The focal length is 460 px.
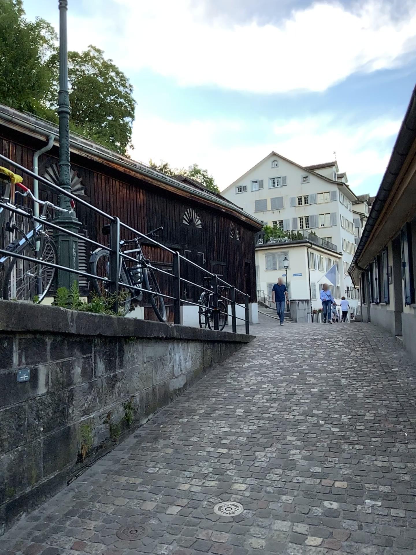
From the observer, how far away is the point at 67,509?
2.90m

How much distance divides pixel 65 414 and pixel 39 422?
0.32m

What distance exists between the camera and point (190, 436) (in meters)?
4.16

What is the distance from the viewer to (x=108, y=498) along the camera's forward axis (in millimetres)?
3025

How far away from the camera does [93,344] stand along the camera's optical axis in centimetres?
376

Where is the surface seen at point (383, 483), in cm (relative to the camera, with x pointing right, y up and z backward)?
(119, -143, -312)

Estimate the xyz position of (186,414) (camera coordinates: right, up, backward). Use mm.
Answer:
(-217, -1490, -4828)

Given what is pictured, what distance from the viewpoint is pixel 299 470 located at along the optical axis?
3.36m

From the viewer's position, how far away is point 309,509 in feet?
9.25

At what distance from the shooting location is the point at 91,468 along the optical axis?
11.5ft

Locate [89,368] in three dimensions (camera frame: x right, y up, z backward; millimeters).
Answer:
(-948, -778, -3705)

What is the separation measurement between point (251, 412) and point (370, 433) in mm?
1237

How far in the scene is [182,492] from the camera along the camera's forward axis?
3.09m

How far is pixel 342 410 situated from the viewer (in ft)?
15.5

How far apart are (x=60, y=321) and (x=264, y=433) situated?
2.12 m
